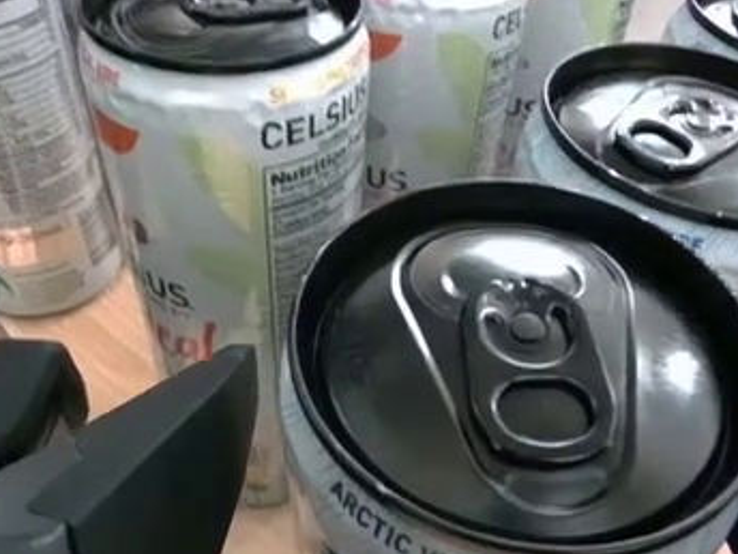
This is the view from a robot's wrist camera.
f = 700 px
The distance from the fingertips to the Arctic Vibe can at pixel (x=515, y=417) is 3.3 cm.
